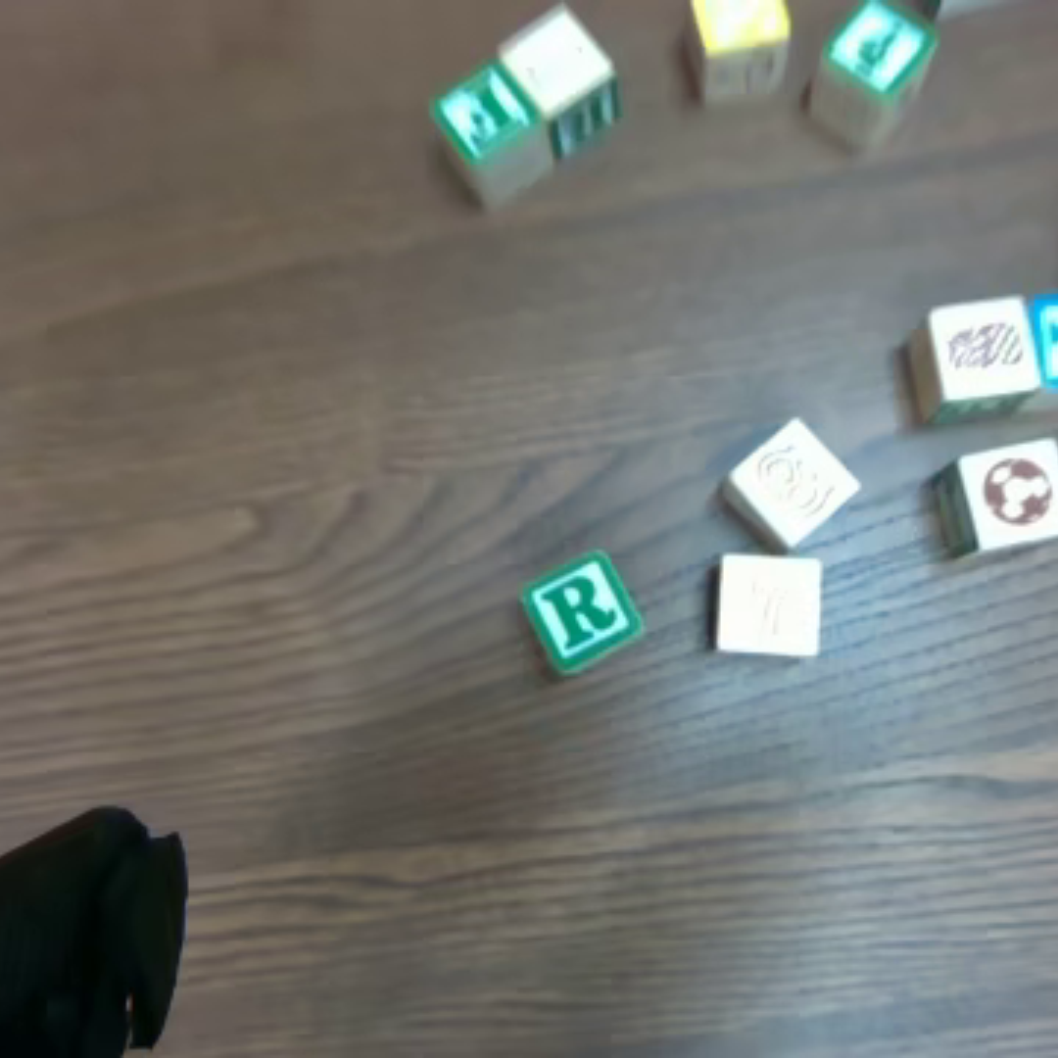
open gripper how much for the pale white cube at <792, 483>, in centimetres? 3.3
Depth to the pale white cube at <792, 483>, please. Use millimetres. 297
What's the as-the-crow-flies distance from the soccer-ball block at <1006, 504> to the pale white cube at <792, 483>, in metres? 0.066
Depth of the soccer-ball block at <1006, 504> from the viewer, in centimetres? 29.2
